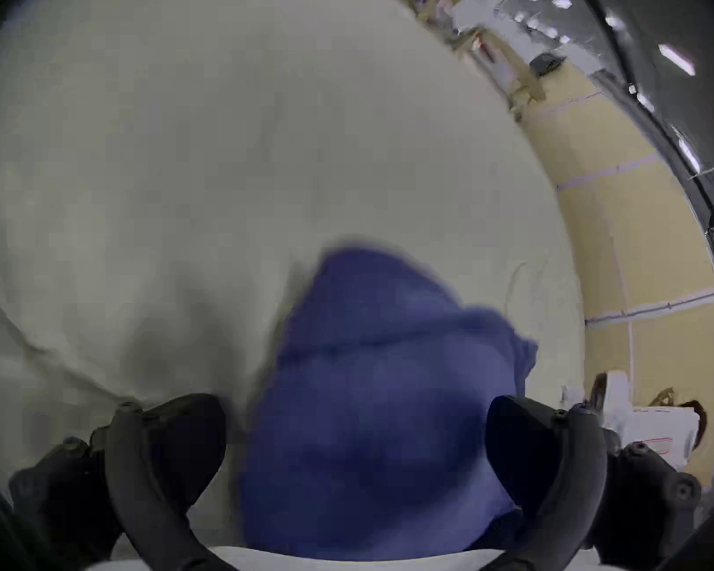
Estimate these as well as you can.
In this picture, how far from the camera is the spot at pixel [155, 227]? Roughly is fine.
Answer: Roughly 9 cm.
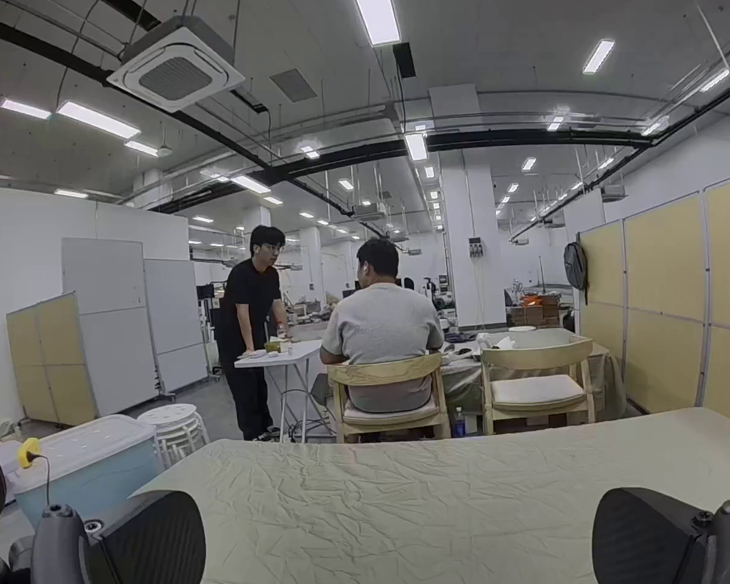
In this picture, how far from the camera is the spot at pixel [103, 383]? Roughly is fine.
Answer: Roughly 303 cm.
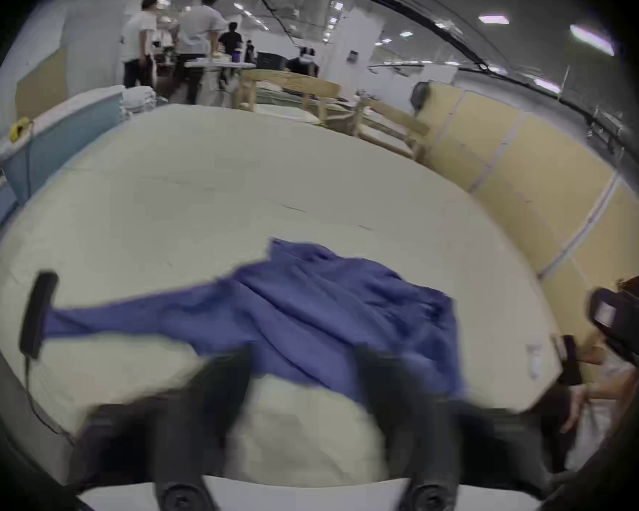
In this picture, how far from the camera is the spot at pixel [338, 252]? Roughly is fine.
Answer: Roughly 35 cm.
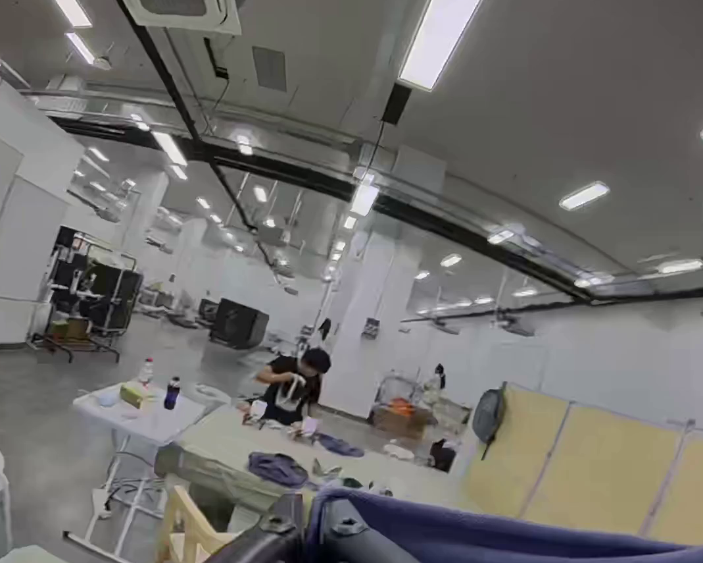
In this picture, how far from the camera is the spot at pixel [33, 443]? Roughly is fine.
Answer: Roughly 168 cm.
